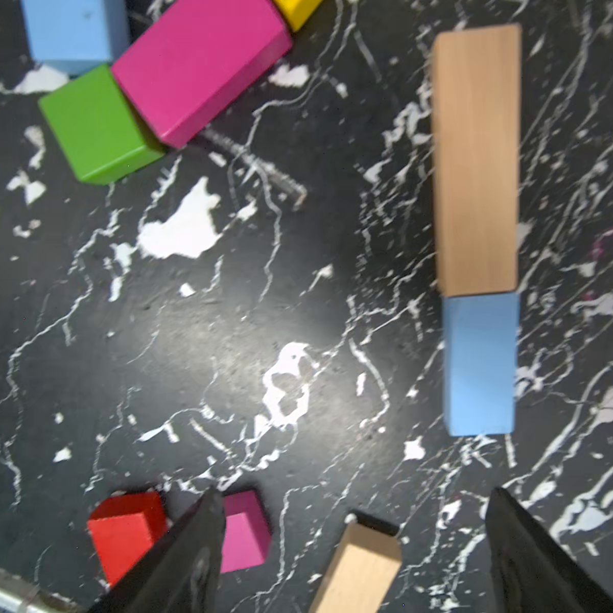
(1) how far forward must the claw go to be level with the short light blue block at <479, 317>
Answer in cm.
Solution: That'd be 6.6 centimeters.
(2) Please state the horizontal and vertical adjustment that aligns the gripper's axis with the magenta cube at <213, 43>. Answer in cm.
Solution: To center the magenta cube at <213, 43> on the tool axis, the gripper moves 5.2 centimeters left and 11.3 centimeters up.
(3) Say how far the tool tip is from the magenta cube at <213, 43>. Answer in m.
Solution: Something like 0.151 meters.
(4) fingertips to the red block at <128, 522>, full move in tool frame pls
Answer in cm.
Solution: Using the gripper's own axes, the move from the fingertips to the red block at <128, 522> is 11.4 centimeters left, 7.5 centimeters down and 4.5 centimeters forward.
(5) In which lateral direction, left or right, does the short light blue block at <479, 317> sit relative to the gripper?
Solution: Right.
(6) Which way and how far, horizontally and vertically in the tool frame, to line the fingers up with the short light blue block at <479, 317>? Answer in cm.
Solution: Move the gripper 5.0 centimeters right and 2.1 centimeters up.
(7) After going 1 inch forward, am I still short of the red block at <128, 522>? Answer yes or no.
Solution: Yes.
